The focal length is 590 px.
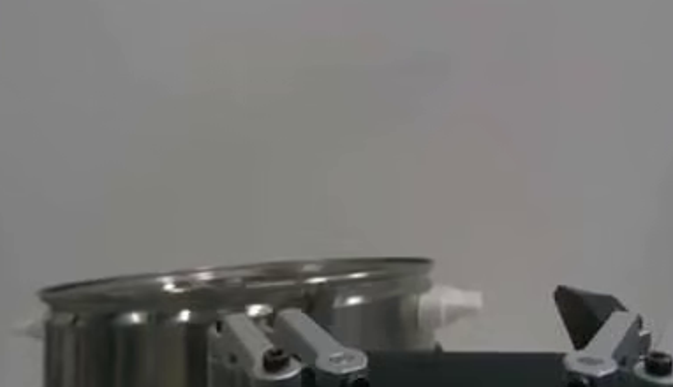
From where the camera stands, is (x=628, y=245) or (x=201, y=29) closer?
(x=628, y=245)

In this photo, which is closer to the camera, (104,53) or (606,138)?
(606,138)

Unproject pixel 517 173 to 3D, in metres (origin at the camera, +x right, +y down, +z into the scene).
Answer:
(0.234, -0.026, 0.731)

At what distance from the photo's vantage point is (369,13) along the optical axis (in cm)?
78.9

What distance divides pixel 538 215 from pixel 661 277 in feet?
0.559

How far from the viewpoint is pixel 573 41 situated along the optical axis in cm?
72.4

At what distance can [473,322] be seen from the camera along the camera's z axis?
73.7cm

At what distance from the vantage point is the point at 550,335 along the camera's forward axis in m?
0.711

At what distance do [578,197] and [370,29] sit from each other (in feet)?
1.170

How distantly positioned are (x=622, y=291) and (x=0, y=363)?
862 mm

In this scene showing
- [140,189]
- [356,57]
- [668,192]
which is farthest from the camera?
[140,189]

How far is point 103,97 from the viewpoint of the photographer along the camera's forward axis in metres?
0.888

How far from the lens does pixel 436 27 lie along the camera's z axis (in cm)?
76.7

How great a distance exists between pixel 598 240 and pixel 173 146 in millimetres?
589

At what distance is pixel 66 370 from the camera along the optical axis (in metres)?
0.364

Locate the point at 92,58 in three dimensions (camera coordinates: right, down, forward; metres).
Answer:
(-0.349, -0.197, 0.895)

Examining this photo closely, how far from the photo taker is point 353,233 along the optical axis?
0.780 meters

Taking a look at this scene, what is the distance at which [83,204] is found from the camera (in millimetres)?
887

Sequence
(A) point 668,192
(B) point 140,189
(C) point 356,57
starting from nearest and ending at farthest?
1. (A) point 668,192
2. (C) point 356,57
3. (B) point 140,189

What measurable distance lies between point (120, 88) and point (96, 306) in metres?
0.583

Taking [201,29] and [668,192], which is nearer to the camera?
[668,192]

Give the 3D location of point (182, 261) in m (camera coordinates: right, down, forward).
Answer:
(-0.206, 0.091, 0.840)

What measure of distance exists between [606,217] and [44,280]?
2.557 ft
